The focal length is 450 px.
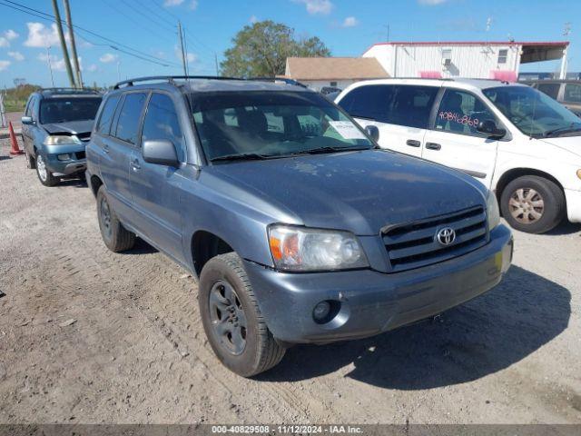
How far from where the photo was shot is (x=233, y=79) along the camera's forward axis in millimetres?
4215

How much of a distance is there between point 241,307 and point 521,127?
468 centimetres

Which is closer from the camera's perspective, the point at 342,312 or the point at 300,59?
the point at 342,312

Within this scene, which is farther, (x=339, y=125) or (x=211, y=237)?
(x=339, y=125)

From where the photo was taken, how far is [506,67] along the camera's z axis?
137ft

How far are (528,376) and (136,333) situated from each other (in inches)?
109

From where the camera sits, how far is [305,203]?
252cm

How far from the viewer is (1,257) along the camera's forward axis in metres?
5.21

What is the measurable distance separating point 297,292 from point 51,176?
8166 millimetres

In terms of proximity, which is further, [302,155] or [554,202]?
[554,202]

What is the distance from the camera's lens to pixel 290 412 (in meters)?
2.61

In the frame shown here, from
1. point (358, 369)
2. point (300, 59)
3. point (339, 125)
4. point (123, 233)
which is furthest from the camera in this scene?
point (300, 59)

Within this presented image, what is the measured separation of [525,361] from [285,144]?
7.42 feet

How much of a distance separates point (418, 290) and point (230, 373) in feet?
4.52

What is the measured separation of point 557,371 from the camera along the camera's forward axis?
291cm

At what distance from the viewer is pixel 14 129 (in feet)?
79.8

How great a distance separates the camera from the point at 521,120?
5.76 m

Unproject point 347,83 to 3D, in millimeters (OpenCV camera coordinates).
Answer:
(6283, -14929, 49906)

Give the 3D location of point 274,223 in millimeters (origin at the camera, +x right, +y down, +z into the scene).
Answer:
(-85, 32, 2412)

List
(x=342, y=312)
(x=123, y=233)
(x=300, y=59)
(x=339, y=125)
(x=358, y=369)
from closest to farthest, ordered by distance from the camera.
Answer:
(x=342, y=312) < (x=358, y=369) < (x=339, y=125) < (x=123, y=233) < (x=300, y=59)

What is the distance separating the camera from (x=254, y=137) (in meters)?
3.40

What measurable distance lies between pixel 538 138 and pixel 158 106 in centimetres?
447

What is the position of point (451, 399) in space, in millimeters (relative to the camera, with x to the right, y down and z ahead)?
(957, 1076, 2678)
